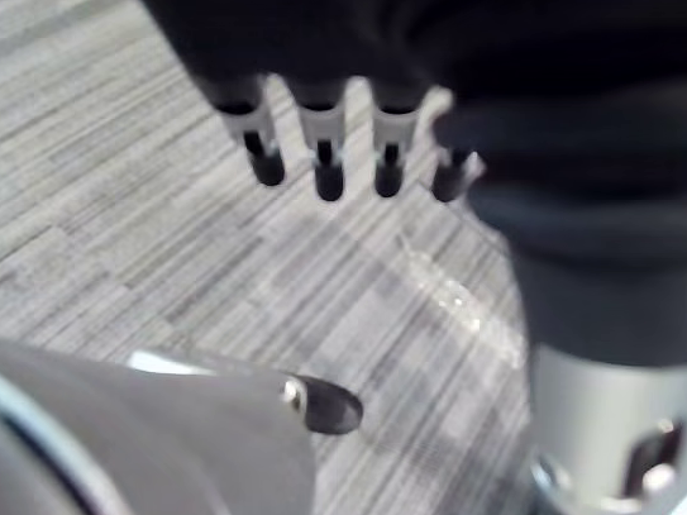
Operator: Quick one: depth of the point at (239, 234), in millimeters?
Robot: The camera is 576 mm from the point at (239, 234).
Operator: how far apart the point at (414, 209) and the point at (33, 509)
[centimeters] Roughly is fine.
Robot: About 64 cm apart.
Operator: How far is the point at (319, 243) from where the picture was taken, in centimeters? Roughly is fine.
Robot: It's about 60 cm away.
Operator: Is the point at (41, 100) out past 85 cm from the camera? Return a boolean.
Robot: false
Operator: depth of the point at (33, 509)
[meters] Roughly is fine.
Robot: 0.08 m from the camera.
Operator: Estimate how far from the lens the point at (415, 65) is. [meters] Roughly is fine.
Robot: 0.06 m.
